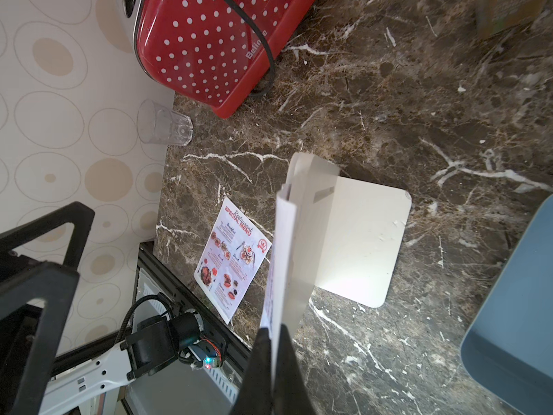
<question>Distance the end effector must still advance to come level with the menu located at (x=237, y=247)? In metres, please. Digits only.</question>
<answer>0.311</answer>
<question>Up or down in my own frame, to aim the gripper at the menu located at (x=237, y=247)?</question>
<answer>down</answer>
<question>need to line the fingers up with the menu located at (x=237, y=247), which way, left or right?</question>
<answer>left</answer>
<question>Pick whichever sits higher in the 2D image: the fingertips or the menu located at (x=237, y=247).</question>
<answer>the menu located at (x=237, y=247)</answer>
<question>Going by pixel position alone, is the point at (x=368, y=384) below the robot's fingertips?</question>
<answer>yes</answer>
